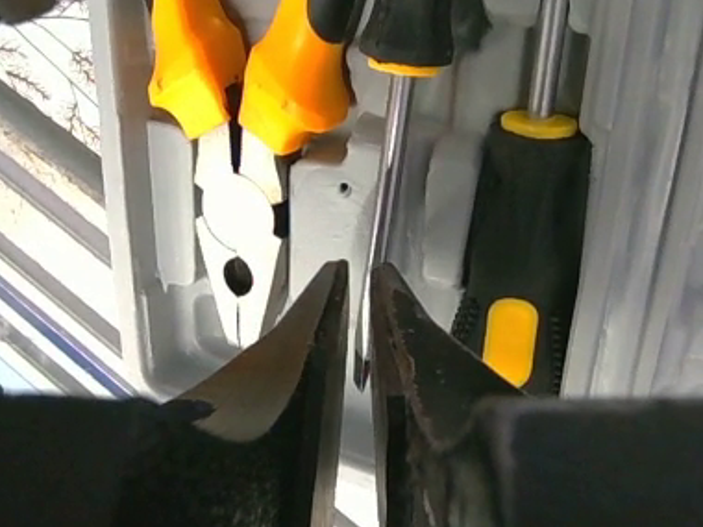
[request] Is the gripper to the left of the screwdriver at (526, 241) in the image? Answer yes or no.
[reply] yes
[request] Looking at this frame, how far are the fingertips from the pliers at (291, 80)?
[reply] Distance from the fingertips to the pliers at (291, 80): 0.043m.
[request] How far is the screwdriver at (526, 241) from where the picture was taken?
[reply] The screwdriver at (526, 241) has a depth from the camera of 0.140m.
